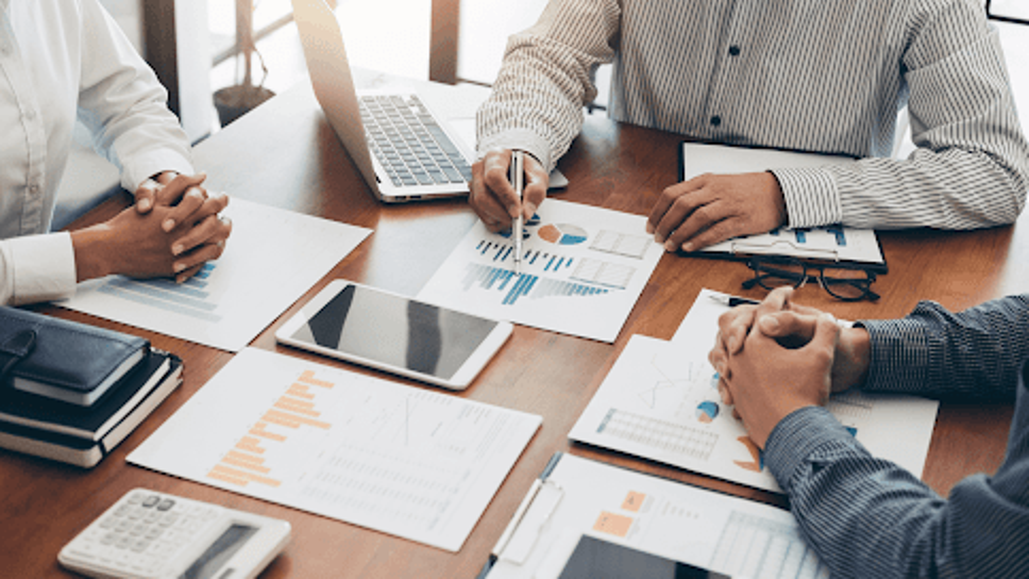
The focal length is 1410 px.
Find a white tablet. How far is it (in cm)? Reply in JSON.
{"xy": [396, 335], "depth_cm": 134.6}
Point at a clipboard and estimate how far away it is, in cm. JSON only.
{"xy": [783, 237], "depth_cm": 155.2}
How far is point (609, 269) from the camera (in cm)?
148.1
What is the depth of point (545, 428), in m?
1.260
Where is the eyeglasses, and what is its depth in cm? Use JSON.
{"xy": [802, 271], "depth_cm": 149.4}
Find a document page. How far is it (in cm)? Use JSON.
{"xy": [345, 448], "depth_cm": 122.1}
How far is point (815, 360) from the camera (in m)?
1.272
